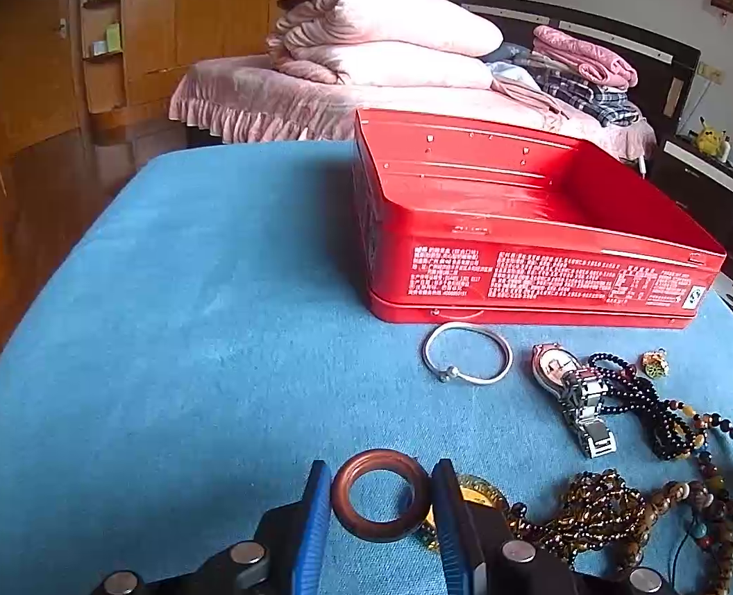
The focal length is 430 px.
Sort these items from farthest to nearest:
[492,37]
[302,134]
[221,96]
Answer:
[221,96]
[492,37]
[302,134]

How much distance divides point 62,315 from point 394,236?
0.21 meters

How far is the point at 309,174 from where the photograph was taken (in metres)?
0.40

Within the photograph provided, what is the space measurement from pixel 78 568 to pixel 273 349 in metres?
0.14

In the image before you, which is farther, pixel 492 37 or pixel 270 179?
pixel 492 37

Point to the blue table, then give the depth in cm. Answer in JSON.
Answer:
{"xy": [173, 341], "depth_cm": 21.1}

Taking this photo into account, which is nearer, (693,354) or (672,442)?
(672,442)

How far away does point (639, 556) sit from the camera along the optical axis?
0.389ft

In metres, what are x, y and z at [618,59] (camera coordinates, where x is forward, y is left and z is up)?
(1.369, -1.029, 1.062)

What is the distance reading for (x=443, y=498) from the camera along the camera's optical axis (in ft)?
0.32

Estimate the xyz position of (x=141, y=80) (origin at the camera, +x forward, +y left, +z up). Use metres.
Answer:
(2.582, 1.665, 1.698)

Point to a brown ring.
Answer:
[382, 495]

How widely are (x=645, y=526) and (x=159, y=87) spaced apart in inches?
138.70

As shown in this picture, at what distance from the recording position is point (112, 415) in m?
0.17

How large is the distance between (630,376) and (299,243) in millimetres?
228

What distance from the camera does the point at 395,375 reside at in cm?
20.2

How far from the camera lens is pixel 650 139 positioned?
179.1cm

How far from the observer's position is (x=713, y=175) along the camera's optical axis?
4.876 ft

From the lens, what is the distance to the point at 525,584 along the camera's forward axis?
6.0cm
